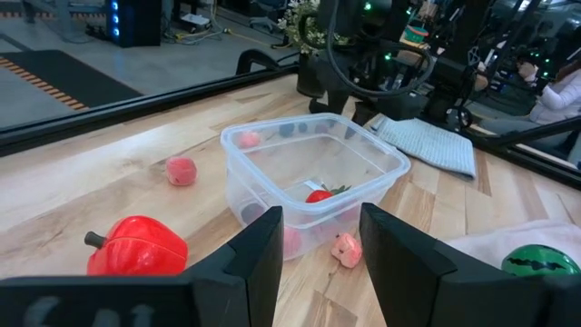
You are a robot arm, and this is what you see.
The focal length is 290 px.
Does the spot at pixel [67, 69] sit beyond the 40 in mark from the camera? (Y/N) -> Y
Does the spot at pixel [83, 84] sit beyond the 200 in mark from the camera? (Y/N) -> N
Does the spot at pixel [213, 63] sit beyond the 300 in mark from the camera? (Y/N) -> N
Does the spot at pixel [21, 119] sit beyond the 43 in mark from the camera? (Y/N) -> Y
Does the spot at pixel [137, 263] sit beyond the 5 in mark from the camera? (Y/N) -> Y
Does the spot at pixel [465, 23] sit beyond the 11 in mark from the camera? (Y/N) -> Y
